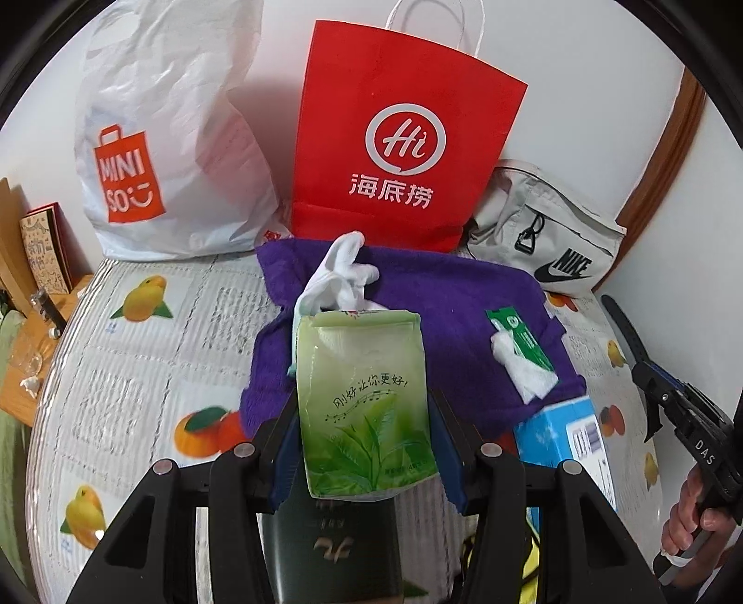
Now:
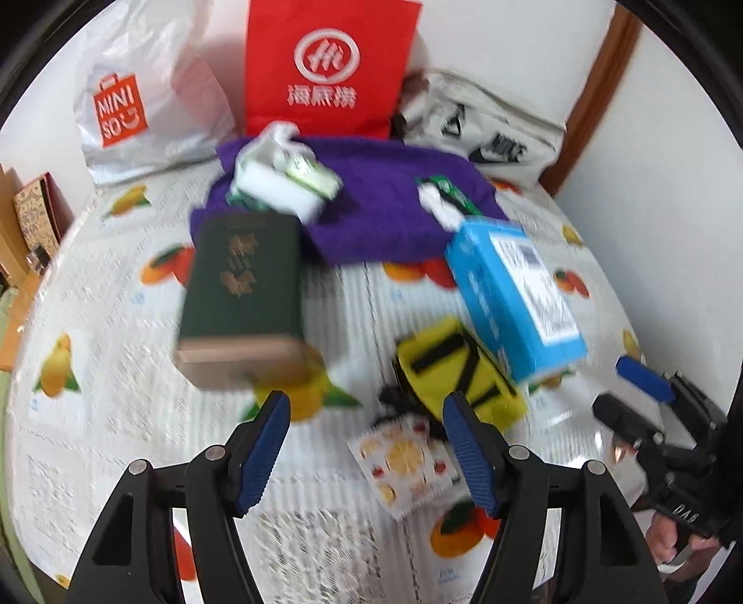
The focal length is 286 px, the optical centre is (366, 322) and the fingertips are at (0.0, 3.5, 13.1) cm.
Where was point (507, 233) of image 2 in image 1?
[579, 416]
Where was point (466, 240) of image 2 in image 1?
[542, 431]
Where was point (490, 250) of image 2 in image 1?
[564, 445]
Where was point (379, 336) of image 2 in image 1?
[448, 535]
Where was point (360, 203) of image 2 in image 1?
[433, 352]
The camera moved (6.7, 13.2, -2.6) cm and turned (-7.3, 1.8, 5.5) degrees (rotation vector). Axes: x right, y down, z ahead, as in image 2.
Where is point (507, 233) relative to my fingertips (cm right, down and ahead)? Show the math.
In image 1: (579, 416)
Lens distortion: too large to triangulate
Estimated depth ≈ 25.3 cm
Right of the camera ≈ 14.1 cm
Down from the camera ≈ -8.9 cm
Offset = (right, down, depth) - fingertips = (14.1, -8.9, 25.3) - (0.0, 3.5, 13.1) = (14.1, -12.4, 12.2) cm
Between the fingers? no
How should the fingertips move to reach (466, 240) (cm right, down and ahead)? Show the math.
In image 1: (542, 431)
Lens distortion: too large to triangulate
Estimated depth ≈ 25.0 cm
Right of the camera ≈ 9.3 cm
Down from the camera ≈ -7.7 cm
Offset = (right, down, depth) - fingertips = (9.3, -7.7, 25.0) - (0.0, 3.5, 13.1) = (9.3, -11.2, 11.9) cm
Between the fingers? no
